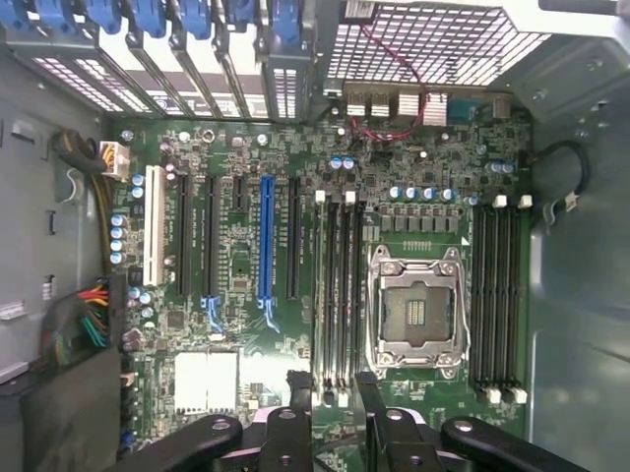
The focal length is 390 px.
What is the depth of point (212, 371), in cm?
28.5
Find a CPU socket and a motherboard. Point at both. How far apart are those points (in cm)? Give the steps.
CPU socket: pixel (416, 324), depth ≈ 29.9 cm
Motherboard: pixel (283, 248), depth ≈ 29.5 cm
Gap in the image plane ≈ 11.8 cm
Depth gap = 29.9 - 29.5 = 0.4 cm
Total distance = √(gap in the image plane² + depth gap²) = √(11.8² + 0.4²) = 11.8 cm
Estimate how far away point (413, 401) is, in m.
0.301
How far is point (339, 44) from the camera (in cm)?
21.4
